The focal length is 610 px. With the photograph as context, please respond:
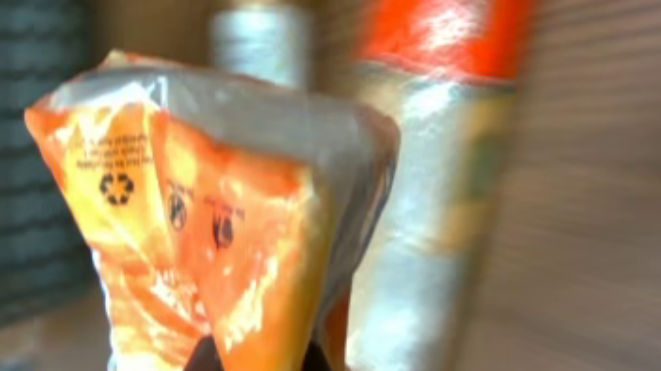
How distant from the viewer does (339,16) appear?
1.230 ft

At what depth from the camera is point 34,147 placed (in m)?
0.560

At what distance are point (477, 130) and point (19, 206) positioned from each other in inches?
17.87

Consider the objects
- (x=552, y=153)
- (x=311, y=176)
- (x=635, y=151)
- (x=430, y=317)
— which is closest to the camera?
(x=311, y=176)

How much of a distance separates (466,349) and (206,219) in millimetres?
275

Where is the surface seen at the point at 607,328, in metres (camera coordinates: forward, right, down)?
(0.280, 0.118, 0.061)

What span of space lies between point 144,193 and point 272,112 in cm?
2.4

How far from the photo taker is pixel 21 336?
890mm

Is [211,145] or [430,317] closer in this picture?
[211,145]

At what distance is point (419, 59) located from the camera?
291mm

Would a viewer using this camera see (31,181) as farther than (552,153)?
Yes

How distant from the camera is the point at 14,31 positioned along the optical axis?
0.527 m

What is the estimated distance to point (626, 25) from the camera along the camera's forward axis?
0.262 m

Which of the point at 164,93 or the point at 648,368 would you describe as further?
the point at 648,368

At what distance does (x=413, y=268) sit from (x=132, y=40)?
0.394m

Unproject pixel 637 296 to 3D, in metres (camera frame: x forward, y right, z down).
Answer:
(0.270, 0.127, 0.046)

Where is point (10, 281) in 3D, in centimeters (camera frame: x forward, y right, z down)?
(56.7, -30.9, 9.3)

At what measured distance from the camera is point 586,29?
273 millimetres

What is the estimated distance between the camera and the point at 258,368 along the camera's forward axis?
78 mm

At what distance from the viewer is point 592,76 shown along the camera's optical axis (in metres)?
0.274

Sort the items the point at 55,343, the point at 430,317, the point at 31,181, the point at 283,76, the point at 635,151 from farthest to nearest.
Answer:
the point at 55,343 > the point at 31,181 > the point at 283,76 > the point at 430,317 > the point at 635,151

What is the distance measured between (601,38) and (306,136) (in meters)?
0.225

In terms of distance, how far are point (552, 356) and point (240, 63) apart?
0.788 feet
